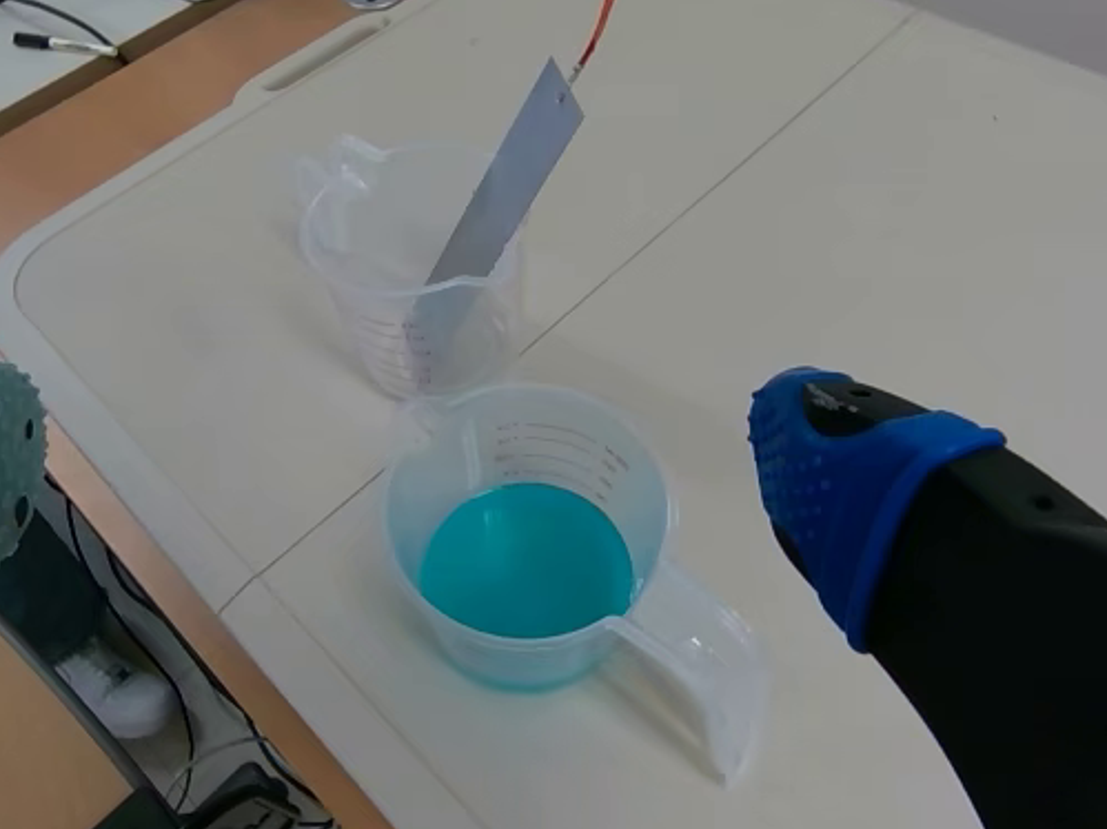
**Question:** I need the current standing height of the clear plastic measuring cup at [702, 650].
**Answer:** 3.2in

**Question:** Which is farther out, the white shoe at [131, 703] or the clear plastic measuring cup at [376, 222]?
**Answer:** the white shoe

